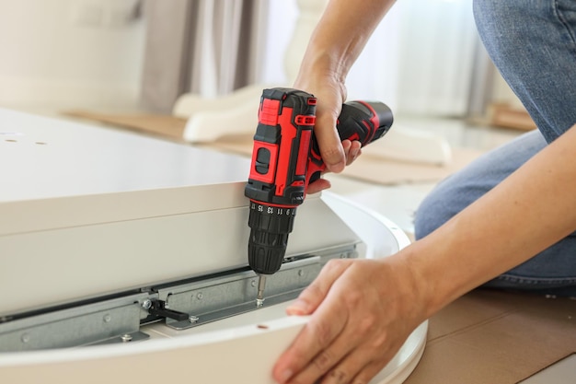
Question: wondering how long the cordless drill is
Give it in inches.
Answer: Approximately 7.7 inches

Question: How wide does the hand have to open to take the drill bit in inches?
Answer: Approximately 0.2 inches

Question: Width across the cordless drill, please. Give it in inches.
Answer: Approximately 2.5 inches

